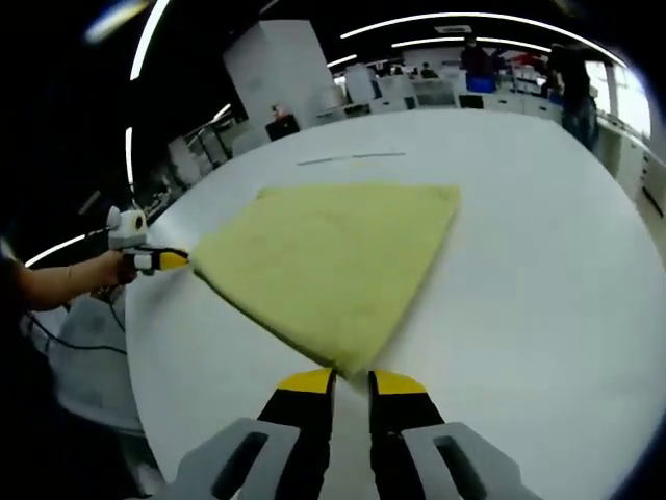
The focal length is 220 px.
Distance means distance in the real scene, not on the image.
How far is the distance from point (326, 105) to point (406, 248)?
2.74 meters

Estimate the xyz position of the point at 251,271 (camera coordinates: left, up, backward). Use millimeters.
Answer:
(103, -4, -226)

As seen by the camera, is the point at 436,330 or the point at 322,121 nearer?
the point at 436,330

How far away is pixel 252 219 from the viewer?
0.33m

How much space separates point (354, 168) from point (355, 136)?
0.912 ft

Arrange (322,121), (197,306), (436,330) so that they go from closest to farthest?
(436,330) → (197,306) → (322,121)

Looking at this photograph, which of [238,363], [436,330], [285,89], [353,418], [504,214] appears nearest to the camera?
[353,418]

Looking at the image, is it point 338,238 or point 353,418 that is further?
point 338,238

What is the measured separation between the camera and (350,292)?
164 millimetres

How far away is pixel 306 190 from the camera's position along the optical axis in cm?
34.4

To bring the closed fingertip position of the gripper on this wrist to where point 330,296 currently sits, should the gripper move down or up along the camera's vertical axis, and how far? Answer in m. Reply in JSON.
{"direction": "up", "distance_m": 0.033}

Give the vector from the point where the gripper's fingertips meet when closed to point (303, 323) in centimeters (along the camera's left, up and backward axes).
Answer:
(4.3, 1.4, -3.0)

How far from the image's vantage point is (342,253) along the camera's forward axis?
19.8 cm

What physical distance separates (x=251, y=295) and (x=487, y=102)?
227.2 centimetres

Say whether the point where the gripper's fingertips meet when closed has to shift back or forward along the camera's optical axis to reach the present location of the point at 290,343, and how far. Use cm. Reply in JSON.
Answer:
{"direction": "forward", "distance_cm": 2.3}

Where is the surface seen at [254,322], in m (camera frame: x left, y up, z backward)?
(0.080, -0.048, -0.178)

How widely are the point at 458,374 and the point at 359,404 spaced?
5.8cm

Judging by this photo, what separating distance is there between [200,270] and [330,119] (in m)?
3.06

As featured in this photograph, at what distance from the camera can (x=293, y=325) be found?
0.16 m

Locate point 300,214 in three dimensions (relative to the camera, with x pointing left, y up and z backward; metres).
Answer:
(0.061, 0.071, -0.283)

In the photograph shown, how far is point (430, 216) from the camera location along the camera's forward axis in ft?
0.65

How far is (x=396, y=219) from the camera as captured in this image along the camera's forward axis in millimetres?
209

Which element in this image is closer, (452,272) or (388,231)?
(452,272)

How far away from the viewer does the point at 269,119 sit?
2409 millimetres

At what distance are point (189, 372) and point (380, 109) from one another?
248.2 cm

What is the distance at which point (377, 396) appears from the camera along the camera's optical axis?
78 mm

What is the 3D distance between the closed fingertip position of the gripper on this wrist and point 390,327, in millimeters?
25
